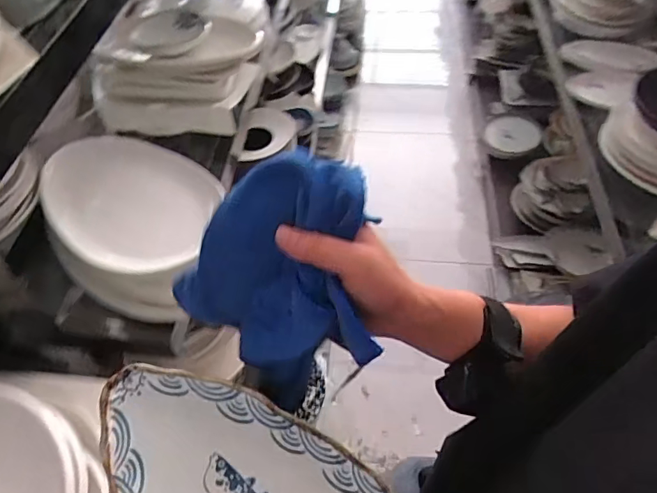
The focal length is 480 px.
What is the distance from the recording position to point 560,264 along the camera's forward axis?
1.749 m

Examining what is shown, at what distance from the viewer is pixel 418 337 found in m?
0.387

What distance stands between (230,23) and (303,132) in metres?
0.499

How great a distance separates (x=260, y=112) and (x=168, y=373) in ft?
3.152

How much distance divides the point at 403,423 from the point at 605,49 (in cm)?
139.6

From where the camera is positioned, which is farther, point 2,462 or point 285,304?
point 2,462

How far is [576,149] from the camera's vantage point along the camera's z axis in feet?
5.747

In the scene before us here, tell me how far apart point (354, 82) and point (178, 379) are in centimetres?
243.6

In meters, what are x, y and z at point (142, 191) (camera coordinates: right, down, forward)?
(-0.313, -0.091, 0.785)

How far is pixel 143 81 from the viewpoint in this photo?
955 mm

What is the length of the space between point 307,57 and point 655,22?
135.0 cm

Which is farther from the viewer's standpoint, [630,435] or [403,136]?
[403,136]

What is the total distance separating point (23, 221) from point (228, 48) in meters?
0.474

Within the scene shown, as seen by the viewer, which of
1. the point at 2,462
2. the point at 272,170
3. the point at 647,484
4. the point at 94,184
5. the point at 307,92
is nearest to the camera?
the point at 647,484

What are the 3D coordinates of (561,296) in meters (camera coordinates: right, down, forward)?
(0.747, 0.165, 1.608)

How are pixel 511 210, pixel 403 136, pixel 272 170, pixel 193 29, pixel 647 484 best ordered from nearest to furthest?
pixel 647 484
pixel 272 170
pixel 193 29
pixel 511 210
pixel 403 136

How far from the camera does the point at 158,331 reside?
2.300 feet

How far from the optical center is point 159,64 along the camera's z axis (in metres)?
0.899

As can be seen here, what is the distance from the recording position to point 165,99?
0.985 meters

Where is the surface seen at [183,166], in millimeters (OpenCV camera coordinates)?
(-247, -134, 802)

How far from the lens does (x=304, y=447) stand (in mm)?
357

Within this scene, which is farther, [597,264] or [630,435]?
[597,264]

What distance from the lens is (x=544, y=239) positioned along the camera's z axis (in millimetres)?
1767
